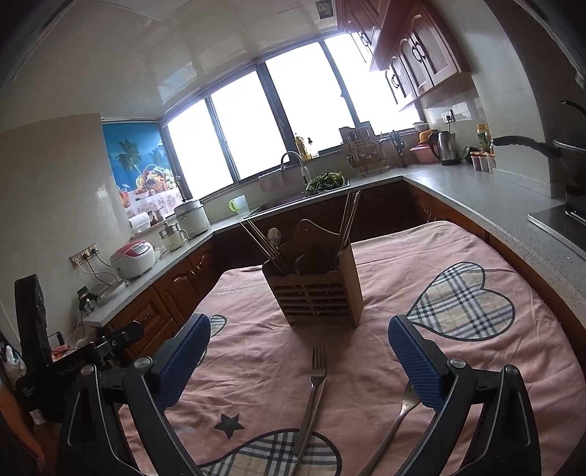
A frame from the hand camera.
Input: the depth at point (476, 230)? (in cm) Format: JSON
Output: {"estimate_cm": 47.6}
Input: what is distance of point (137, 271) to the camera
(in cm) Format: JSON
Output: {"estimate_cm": 115.0}
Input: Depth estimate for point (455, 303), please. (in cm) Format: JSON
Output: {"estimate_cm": 30.5}
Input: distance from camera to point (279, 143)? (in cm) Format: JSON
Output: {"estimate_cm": 202.3}
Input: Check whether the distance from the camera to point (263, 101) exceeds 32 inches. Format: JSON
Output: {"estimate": true}
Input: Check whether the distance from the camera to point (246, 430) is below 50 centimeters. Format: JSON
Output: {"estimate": true}
